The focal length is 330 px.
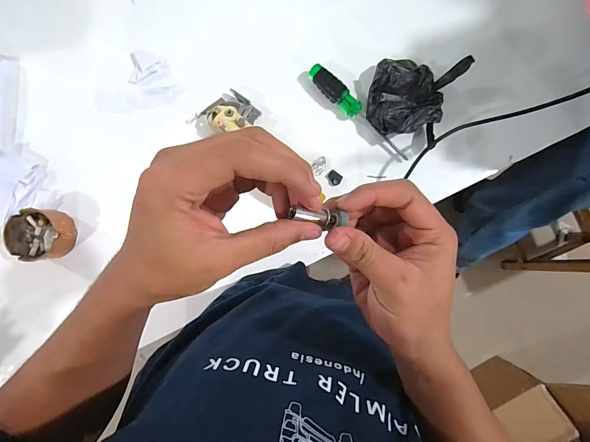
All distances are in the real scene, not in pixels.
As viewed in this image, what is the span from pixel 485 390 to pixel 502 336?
0.938ft

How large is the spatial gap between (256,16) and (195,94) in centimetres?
18.4

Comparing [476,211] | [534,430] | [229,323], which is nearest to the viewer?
[229,323]

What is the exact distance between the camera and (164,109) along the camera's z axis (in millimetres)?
582

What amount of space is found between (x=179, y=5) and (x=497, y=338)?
5.373ft

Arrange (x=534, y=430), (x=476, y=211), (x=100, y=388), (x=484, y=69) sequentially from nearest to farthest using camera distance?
1. (x=100, y=388)
2. (x=484, y=69)
3. (x=476, y=211)
4. (x=534, y=430)

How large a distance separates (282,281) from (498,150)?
436mm

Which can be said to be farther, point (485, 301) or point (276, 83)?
point (485, 301)

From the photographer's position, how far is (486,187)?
0.879 metres

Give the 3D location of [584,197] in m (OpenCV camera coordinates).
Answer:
(0.573, -0.047, 0.660)

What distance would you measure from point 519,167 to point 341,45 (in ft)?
1.646

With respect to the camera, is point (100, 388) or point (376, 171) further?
point (376, 171)

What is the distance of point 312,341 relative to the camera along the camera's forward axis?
322mm

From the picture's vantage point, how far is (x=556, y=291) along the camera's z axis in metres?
1.400

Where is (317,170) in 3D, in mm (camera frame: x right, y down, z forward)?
(40, -87, 578)

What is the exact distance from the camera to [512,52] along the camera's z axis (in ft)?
1.939

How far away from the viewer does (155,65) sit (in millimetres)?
566

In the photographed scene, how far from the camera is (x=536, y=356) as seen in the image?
4.724ft

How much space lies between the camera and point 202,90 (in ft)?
1.896

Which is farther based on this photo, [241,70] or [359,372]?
[241,70]

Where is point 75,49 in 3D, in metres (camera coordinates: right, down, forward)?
(-0.376, -0.295, 0.570)

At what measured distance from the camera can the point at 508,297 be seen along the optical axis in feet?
4.620

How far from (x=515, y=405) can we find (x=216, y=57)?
143.3cm
